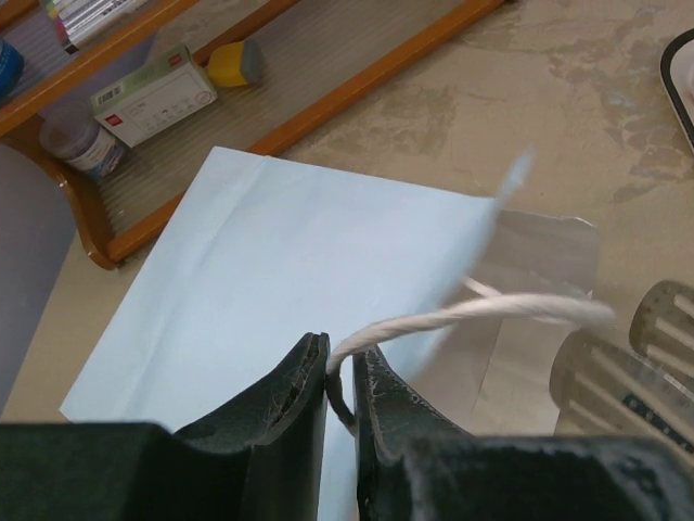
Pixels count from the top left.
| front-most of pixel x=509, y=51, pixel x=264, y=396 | pixel x=264, y=396 |
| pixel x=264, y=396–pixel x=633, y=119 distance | 40.9 cm |
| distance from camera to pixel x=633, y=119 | 37.8 cm |
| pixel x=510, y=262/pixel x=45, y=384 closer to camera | pixel x=510, y=262 |
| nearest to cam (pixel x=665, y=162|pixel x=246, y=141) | pixel x=665, y=162 |
